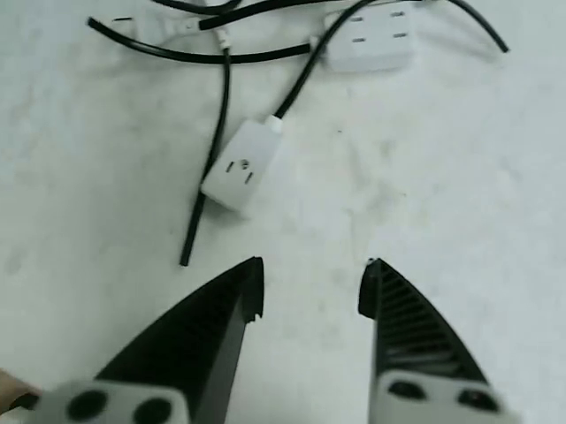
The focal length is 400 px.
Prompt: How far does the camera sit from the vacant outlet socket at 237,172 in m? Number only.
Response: 0.210

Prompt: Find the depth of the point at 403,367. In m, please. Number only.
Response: 0.084

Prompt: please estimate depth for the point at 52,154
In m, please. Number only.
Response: 0.244

